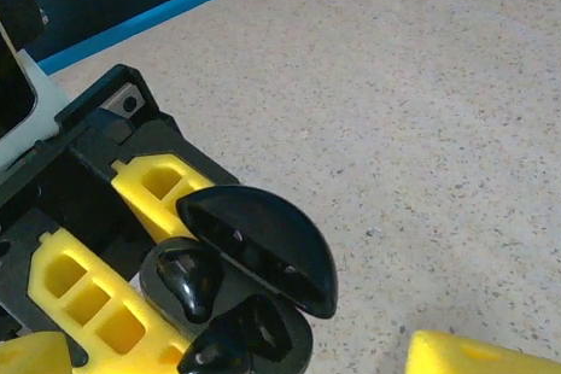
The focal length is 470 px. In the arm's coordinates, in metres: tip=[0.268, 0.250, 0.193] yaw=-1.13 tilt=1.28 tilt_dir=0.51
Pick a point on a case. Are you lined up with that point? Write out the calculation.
Case: at (282, 350)
Going straight down, the gripper lands at: (245, 371)
Gap right in the image: about 0.007 m
Gap up in the image: about 0.008 m
Image right, in the arm's axes = (cos(yaw), sin(yaw)) = (cos(-1.13), sin(-1.13)) = (0.427, -0.904)
Image up, in the arm's axes = (-sin(yaw), cos(yaw)) = (0.904, 0.427)
Move = gap right * image right + gap up * image up = 0.007 * (0.427, -0.904) + 0.008 * (0.904, 0.427) = (0.010, -0.003) m
Target = tip + move = (0.268, 0.250) + (0.010, -0.003) = (0.278, 0.247) m
Distance to move = sqrt(0.010^2 + (-0.003)^2) = 0.010 m
Lined up (within 0.02 m)? 0.010 < 0.02, so yes
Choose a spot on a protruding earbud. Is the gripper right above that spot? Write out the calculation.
Protruding earbud: at (216, 354)
Going straight down, the gripper lands at: (245, 371)
Gap right in the image: about -0.005 m
Gap up in the image: about 0.003 m
Image right, in the arm's axes = (cos(yaw), sin(yaw)) = (cos(-1.13), sin(-1.13)) = (0.427, -0.904)
Image up, in the arm's axes = (-sin(yaw), cos(yaw)) = (0.904, 0.427)
Move = gap right * image right + gap up * image up = -0.005 * (0.427, -0.904) + 0.003 * (0.904, 0.427) = (0.001, 0.006) m
Target = tip + move = (0.268, 0.250) + (0.001, 0.006) = (0.269, 0.256) m
Distance to move = sqrt(0.001^2 + 0.006^2) = 0.006 m
Lined up (within 0.02 m)? 0.006 < 0.02, so yes
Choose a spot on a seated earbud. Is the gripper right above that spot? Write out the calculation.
Seated earbud: at (190, 278)
Going straight down, the gripper lands at: (245, 371)
Gap right in the image: about -0.012 m
Gap up in the image: about 0.023 m
Image right, in the arm's axes = (cos(yaw), sin(yaw)) = (cos(-1.13), sin(-1.13)) = (0.427, -0.904)
Image up, in the arm's axes = (-sin(yaw), cos(yaw)) = (0.904, 0.427)
Move = gap right * image right + gap up * image up = -0.012 * (0.427, -0.904) + 0.023 * (0.904, 0.427) = (0.016, 0.021) m
Target = tip + move = (0.268, 0.250) + (0.016, 0.021) = (0.284, 0.271) m
Distance to move = sqrt(0.016^2 + 0.021^2) = 0.026 m
Lined up (within 0.02 m)? 0.026 >= 0.02, so no
